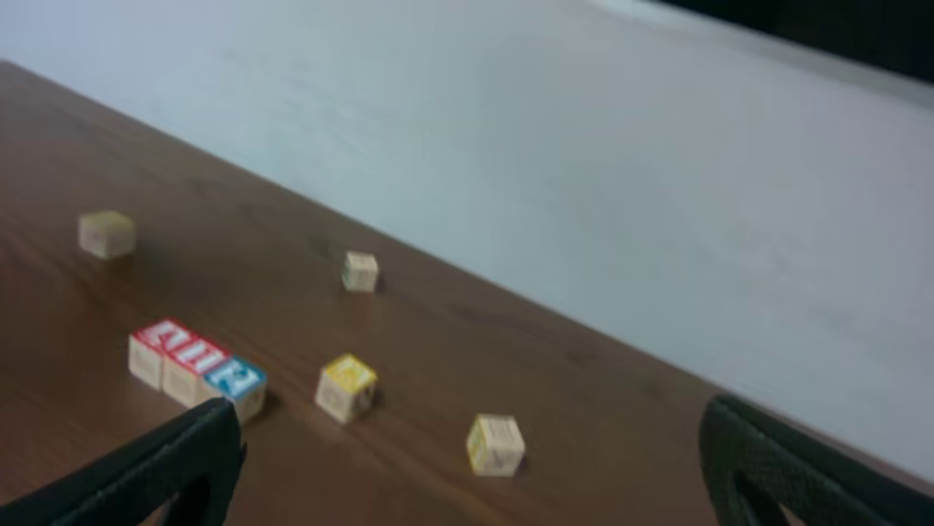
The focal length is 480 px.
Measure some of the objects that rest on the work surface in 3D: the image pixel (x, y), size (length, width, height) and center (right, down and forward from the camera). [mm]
1. wooden letter block: [495, 444]; [31, 30, 31]; [20, 138, 351] mm
2. wooden letter block: [346, 386]; [35, 29, 31]; [-90, 96, 354] mm

